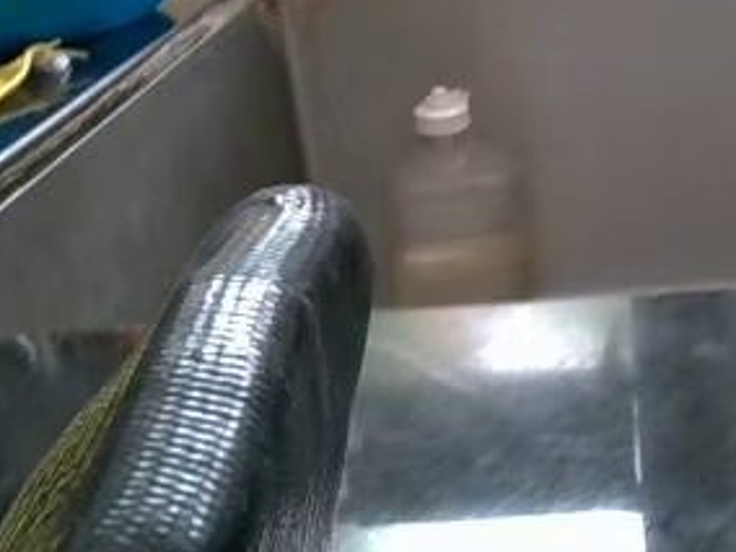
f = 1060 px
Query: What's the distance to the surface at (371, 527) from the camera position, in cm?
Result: It's about 14.8 centimetres away.
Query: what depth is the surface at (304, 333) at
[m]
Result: 0.077 metres from the camera.
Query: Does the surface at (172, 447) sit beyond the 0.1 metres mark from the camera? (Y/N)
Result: N
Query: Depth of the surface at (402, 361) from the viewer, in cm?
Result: Somewhere near 18.5 centimetres.
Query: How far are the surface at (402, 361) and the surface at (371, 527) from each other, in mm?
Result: About 42 millimetres apart.
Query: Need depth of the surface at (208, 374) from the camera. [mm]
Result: Approximately 68 millimetres.
